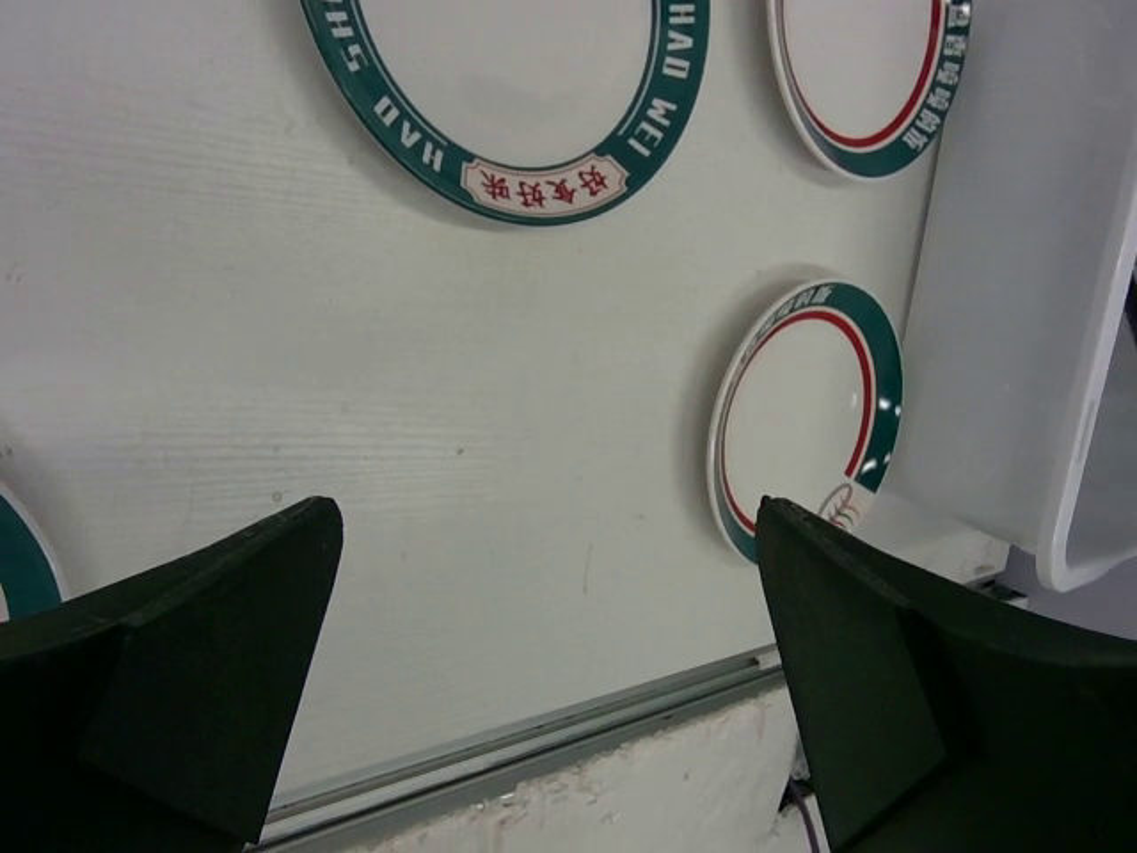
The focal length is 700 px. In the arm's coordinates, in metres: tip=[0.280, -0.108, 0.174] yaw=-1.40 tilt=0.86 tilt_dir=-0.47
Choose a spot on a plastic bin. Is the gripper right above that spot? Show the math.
Plastic bin: at (1017, 445)
Going straight down, the gripper lands at: (320, 398)
Gap right in the picture: about 0.408 m
Gap up in the picture: about -0.060 m
Picture right, in the arm's axes = (cos(yaw), sin(yaw)) = (cos(-1.40), sin(-1.40)) = (0.170, -0.985)
Picture up, in the arm's axes = (-sin(yaw), cos(yaw)) = (0.985, 0.170)
Move = gap right * picture right + gap up * picture up = 0.408 * (0.170, -0.985) + (-0.060) * (0.985, 0.170) = (0.010, -0.412) m
New position = tip + move = (0.280, -0.108) + (0.010, -0.412) = (0.290, -0.520) m
Distance to move = sqrt(0.010^2 + (-0.412)^2) = 0.412 m
Lined up (within 0.02 m)? 0.412 >= 0.02, so no
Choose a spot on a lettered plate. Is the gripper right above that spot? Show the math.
Lettered plate: at (866, 70)
Going straight down, the gripper lands at: (320, 398)
Gap right in the picture: about 0.351 m
Gap up in the picture: about 0.176 m
Picture right, in the arm's axes = (cos(yaw), sin(yaw)) = (cos(-1.40), sin(-1.40)) = (0.170, -0.985)
Picture up, in the arm's axes = (-sin(yaw), cos(yaw)) = (0.985, 0.170)
Move = gap right * picture right + gap up * picture up = 0.351 * (0.170, -0.985) + 0.176 * (0.985, 0.170) = (0.233, -0.316) m
New position = tip + move = (0.280, -0.108) + (0.233, -0.316) = (0.513, -0.424) m
Distance to move = sqrt(0.233^2 + (-0.316)^2) = 0.393 m
Lined up (within 0.02 m)? 0.393 >= 0.02, so no
